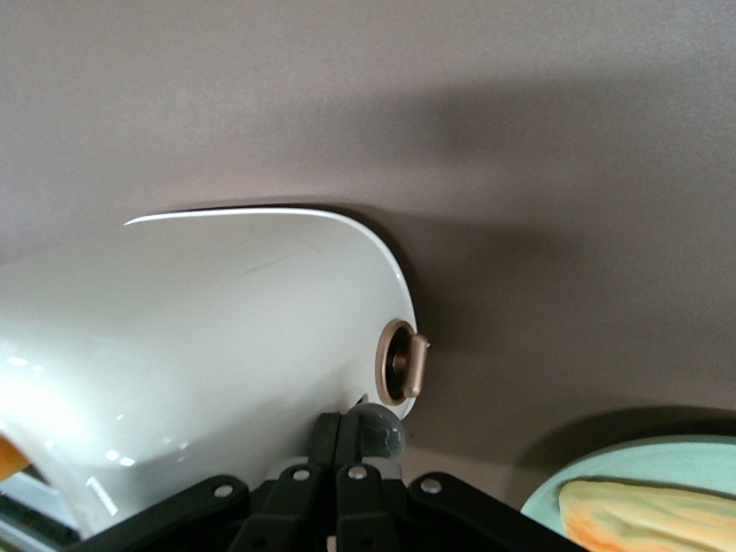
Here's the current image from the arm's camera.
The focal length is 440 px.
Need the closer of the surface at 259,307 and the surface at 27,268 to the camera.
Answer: The surface at 259,307
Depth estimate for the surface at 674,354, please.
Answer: 19.2 cm
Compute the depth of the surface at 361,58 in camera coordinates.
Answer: 20.4 cm
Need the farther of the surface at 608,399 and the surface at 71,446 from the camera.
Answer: The surface at 608,399
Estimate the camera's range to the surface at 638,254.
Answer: 18.3 cm
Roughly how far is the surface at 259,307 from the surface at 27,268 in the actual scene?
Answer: 12.0 cm
